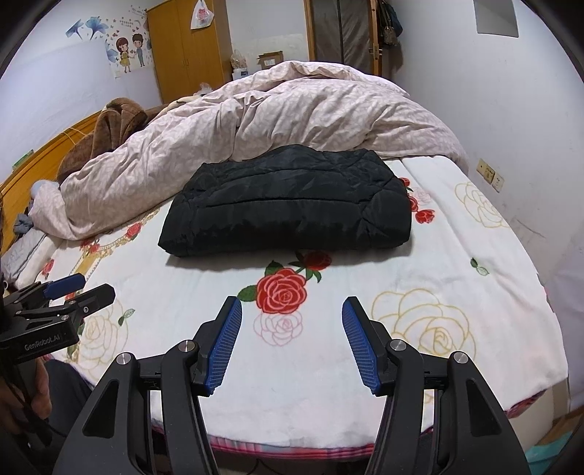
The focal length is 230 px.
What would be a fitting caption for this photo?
A black quilted item lies folded on a rose-patterned bed sheet as two black grippers reach over it.
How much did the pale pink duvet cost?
The photo can't tell us that.
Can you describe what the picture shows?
A bedroom with a white floral sheet on the bed, a dark puffy folded item on top, a pale pink duvet pushed to the back, and black gripper arms in the foreground.
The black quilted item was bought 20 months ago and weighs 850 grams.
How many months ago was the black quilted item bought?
20 months ago
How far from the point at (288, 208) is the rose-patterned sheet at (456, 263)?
They're about 32.6 cm apart.
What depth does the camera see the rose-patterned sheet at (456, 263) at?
Close to 33.3 cm.
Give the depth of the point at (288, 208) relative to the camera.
Around 36.2 cm.
